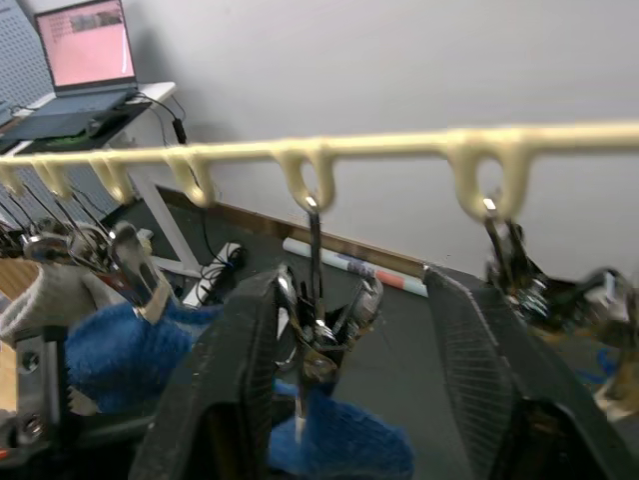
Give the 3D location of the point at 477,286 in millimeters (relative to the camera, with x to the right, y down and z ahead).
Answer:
(34, 10, 84)

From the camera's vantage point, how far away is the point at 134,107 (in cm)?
93.1

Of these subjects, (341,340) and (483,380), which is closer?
(483,380)

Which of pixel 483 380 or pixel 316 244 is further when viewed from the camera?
pixel 316 244

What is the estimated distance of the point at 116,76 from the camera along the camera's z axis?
3.347ft

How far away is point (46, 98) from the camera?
1.105 meters

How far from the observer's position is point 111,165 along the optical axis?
0.118 m

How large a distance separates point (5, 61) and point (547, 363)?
1461 mm

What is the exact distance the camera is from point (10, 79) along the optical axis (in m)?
1.088

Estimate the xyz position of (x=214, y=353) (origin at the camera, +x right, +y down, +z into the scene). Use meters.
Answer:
(-0.019, 0.020, 0.068)

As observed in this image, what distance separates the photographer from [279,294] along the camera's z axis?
99mm

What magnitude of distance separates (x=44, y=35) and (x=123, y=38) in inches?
10.40

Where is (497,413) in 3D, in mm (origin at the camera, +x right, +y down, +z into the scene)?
(29, 29, 64)

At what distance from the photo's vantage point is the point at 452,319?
0.085m

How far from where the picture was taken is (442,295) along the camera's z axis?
93mm

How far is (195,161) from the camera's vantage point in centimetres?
10.4

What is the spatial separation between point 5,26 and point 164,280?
53.19 inches

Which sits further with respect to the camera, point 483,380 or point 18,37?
point 18,37

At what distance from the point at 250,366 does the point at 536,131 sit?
0.065 m

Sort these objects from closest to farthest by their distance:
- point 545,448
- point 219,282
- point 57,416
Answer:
point 545,448 → point 57,416 → point 219,282

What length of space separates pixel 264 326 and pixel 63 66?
1.300m

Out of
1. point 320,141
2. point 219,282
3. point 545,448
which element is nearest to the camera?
point 545,448

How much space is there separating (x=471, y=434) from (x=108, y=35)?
1.187 meters
